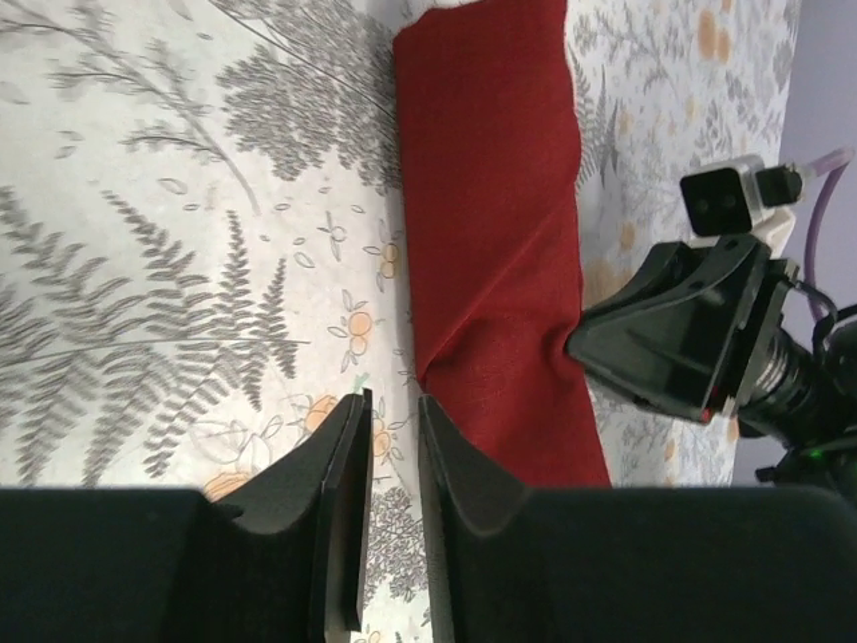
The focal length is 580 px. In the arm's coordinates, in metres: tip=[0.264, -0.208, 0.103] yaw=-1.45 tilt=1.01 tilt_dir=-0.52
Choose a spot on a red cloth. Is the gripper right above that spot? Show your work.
Red cloth: at (485, 86)
Where the gripper would land: (221, 352)
Error right in the picture ≈ 0.108 m
Error up in the picture ≈ 0.110 m
Picture right, in the arm's axes = (cos(yaw), sin(yaw)) = (cos(-1.45), sin(-1.45)) = (0.121, -0.993)
Picture up, in the arm's axes = (-sin(yaw), cos(yaw)) = (0.993, 0.121)
Move = error right * picture right + error up * picture up = 0.108 * (0.121, -0.993) + 0.110 * (0.993, 0.121) = (0.122, -0.094) m
Target = tip + move = (0.264, -0.208) + (0.122, -0.094) = (0.386, -0.302) m
Distance to move = sqrt(0.122^2 + (-0.094)^2) = 0.154 m
Lined up (within 0.02 m)? 0.154 >= 0.02, so no
